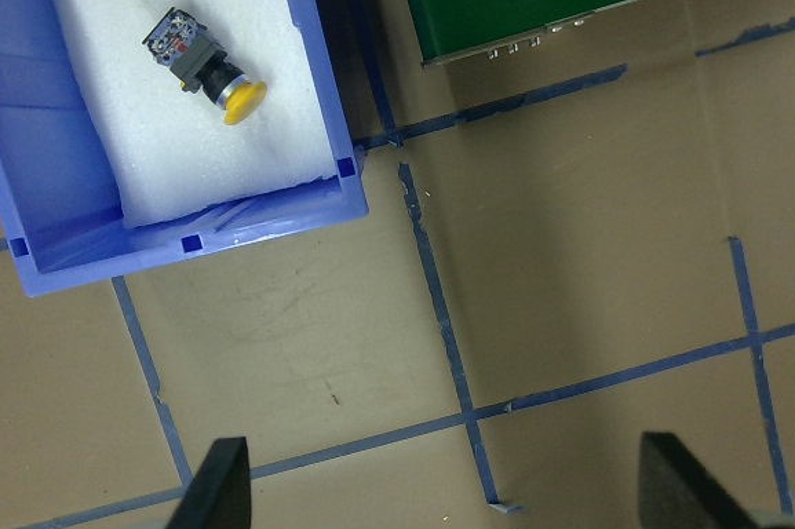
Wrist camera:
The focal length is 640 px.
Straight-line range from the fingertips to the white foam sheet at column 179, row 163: 35.6 centimeters.
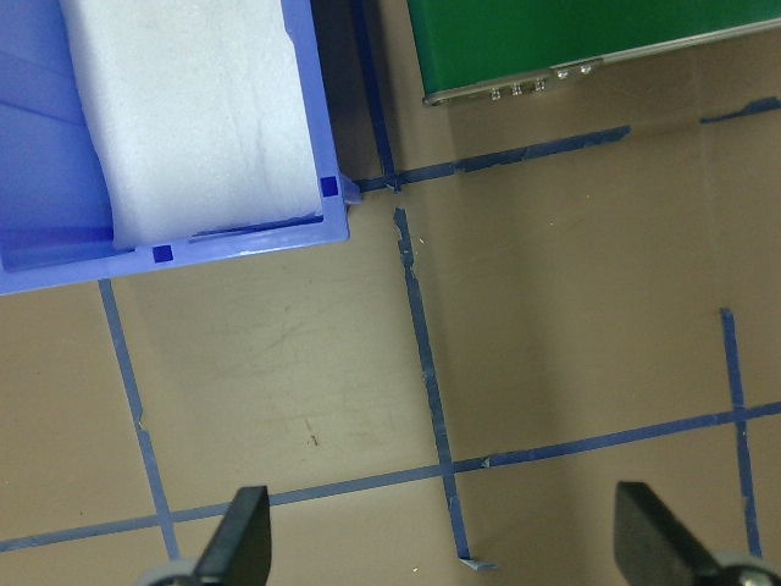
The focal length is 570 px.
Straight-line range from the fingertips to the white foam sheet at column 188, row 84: 35.0 centimeters.
